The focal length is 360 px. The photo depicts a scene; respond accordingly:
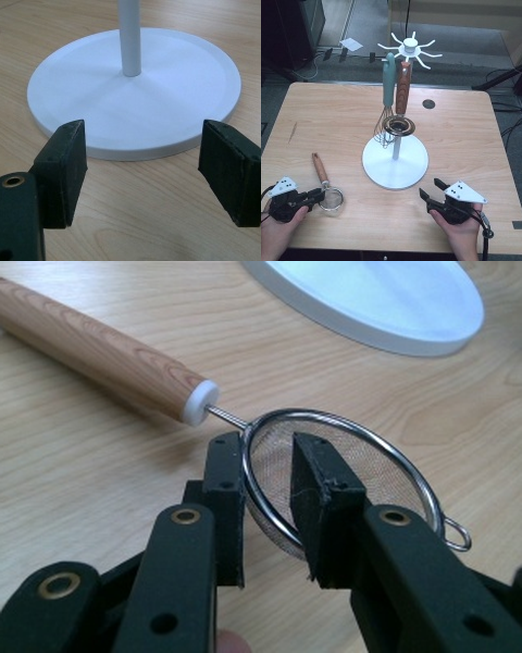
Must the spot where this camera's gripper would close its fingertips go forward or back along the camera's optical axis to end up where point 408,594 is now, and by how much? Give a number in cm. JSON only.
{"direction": "back", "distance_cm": 5.8}

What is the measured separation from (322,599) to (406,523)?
6.2 cm

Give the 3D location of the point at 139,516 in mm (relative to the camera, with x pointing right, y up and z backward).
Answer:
(-41, -20, -115)

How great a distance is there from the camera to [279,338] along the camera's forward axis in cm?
19.4

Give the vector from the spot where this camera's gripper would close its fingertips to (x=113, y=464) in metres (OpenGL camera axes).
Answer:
(-0.053, -0.001, -0.009)

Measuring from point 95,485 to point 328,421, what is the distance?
3.42 inches

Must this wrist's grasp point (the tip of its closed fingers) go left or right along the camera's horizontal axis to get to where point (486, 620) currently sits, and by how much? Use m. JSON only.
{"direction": "right", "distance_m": 0.030}

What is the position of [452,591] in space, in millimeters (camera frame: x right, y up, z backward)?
(28, -20, -55)

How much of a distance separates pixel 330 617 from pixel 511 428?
0.180 m

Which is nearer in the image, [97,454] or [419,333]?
[97,454]

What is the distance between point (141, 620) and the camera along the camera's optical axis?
1.88 inches

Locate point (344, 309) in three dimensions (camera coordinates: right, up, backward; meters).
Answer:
(0.048, 0.086, -0.210)

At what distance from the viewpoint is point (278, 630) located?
0.367 ft

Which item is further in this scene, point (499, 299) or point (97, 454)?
point (499, 299)

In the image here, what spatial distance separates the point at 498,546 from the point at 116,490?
0.165 metres

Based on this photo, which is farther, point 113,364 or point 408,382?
point 408,382

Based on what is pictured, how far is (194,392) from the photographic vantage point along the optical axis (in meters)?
0.119

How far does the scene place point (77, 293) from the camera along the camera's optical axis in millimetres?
161

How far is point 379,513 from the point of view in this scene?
74 millimetres

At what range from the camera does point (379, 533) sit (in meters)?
0.068

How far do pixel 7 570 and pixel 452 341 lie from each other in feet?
0.872

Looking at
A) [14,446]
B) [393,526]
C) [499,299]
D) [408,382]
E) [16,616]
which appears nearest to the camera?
[16,616]

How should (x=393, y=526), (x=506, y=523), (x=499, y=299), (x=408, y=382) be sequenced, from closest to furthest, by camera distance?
(x=393, y=526) → (x=506, y=523) → (x=408, y=382) → (x=499, y=299)

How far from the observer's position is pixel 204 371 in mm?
162

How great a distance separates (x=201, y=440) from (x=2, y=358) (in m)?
0.083

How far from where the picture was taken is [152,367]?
0.384ft

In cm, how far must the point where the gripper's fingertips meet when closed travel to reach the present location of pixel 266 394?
6.4
